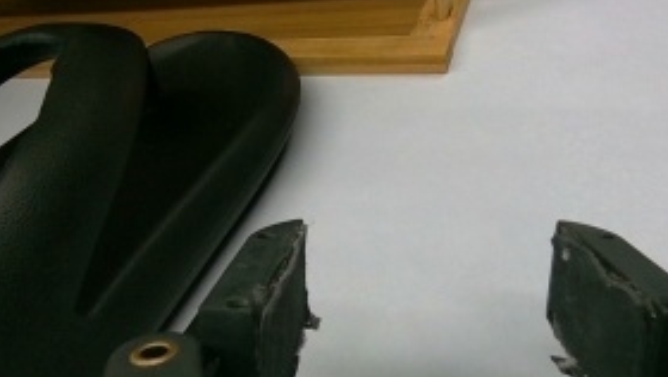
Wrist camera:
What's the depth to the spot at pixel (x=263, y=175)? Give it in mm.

Estimated at 192 mm.

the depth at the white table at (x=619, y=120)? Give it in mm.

Looks like 187 mm.

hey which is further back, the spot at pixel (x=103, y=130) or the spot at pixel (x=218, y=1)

The more distant is the spot at pixel (x=218, y=1).

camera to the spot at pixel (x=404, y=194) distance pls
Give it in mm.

Somewhere near 181 mm.

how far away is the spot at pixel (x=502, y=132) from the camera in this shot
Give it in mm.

Its depth is about 196 mm.

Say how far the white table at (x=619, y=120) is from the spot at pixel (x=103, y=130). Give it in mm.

About 174 mm.

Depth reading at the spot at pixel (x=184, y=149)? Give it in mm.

Approximately 189 mm.

